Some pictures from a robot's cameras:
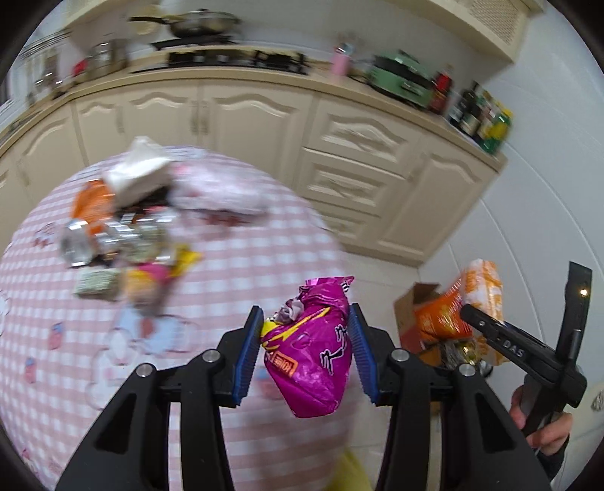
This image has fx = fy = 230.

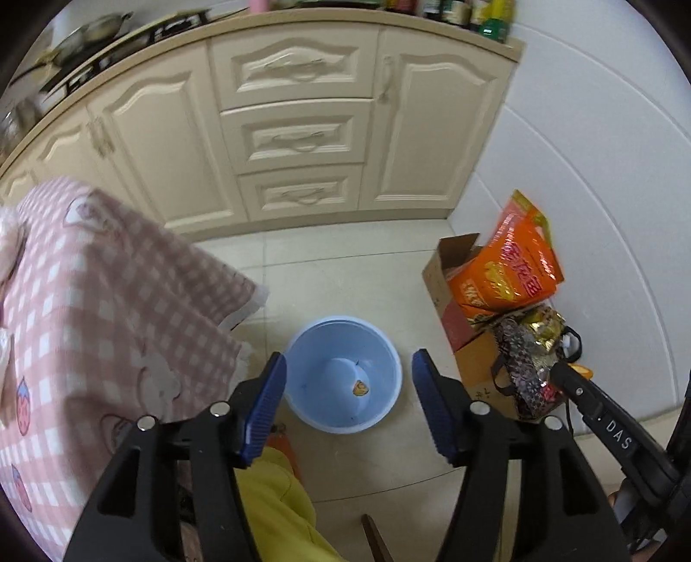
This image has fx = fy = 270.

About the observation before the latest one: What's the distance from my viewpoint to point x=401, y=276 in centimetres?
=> The z-distance from the camera to point x=401, y=276 is 123.1 centimeters.
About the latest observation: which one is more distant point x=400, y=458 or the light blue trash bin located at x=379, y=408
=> Of the pair point x=400, y=458 and the light blue trash bin located at x=379, y=408, the one farther out is point x=400, y=458.
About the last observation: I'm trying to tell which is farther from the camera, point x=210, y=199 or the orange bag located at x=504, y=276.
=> Between point x=210, y=199 and the orange bag located at x=504, y=276, the more distant from the lens is point x=210, y=199.
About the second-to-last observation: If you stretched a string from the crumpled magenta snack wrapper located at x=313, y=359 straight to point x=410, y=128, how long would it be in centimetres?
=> From the crumpled magenta snack wrapper located at x=313, y=359 to point x=410, y=128 it is 83.3 centimeters.
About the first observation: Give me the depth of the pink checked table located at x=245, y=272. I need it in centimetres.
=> Seen from the camera, the pink checked table located at x=245, y=272 lies at a depth of 22.4 centimeters.
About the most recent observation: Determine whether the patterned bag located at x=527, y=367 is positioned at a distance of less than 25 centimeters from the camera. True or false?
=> false
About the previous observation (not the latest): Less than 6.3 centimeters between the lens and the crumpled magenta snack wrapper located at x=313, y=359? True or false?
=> false
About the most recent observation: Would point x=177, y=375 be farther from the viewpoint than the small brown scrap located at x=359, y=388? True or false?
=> false
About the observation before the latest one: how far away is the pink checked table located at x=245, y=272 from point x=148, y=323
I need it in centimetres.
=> Measured point to point, point x=148, y=323 and the pink checked table located at x=245, y=272 are 10.9 centimeters apart.
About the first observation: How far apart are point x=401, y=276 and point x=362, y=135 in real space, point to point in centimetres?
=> Between point x=401, y=276 and point x=362, y=135, the distance is 82.2 centimeters.
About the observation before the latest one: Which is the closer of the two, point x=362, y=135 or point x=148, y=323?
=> Point x=362, y=135 and point x=148, y=323 differ in depth, and the closer of them is point x=148, y=323.
